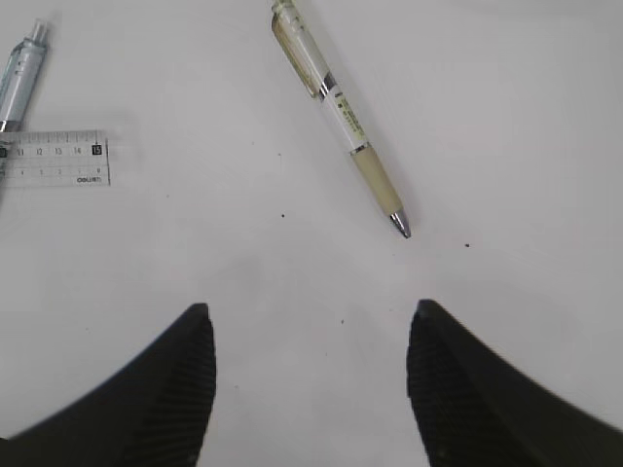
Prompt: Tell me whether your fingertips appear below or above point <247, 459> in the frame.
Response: Above.

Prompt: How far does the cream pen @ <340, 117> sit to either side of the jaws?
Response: 0.019 metres to the right.

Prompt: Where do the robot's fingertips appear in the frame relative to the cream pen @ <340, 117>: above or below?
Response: Below.

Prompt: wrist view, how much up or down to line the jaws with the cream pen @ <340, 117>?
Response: 0.018 metres up.

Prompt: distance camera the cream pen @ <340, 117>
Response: 0.244 metres.

